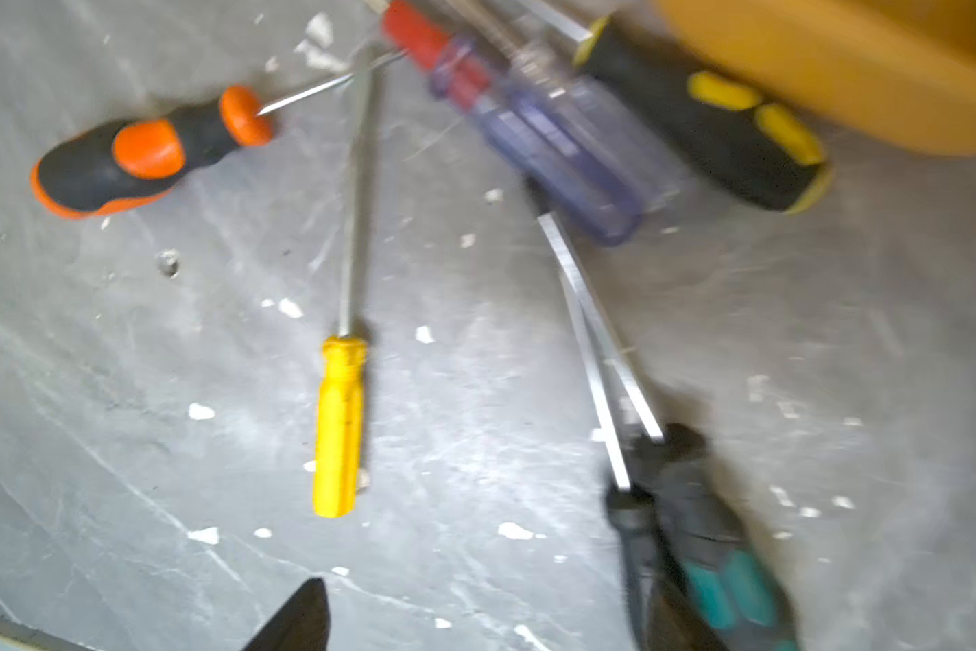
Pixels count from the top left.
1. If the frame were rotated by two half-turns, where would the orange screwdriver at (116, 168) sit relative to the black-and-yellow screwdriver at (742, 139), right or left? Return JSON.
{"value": "left"}
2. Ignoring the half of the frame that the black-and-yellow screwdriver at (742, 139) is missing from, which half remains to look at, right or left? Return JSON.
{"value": "right"}
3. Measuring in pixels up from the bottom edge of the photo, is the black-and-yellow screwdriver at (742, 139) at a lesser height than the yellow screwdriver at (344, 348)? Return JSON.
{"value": "no"}
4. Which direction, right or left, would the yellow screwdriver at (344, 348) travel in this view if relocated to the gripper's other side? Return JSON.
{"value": "right"}
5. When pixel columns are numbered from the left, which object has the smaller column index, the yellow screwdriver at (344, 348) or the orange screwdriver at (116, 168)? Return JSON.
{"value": "the orange screwdriver"}
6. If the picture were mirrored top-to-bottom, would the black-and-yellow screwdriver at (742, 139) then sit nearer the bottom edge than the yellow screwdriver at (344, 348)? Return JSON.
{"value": "yes"}
